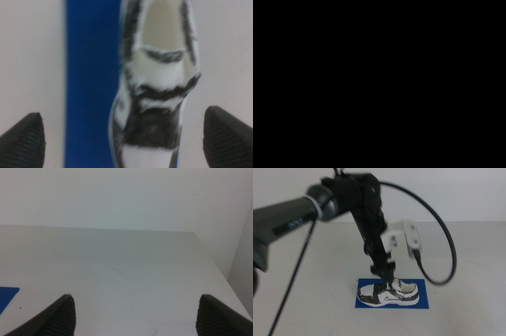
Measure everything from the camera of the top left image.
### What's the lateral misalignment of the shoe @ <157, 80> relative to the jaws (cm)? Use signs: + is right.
+1.9

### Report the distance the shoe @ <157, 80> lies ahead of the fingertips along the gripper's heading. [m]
0.036

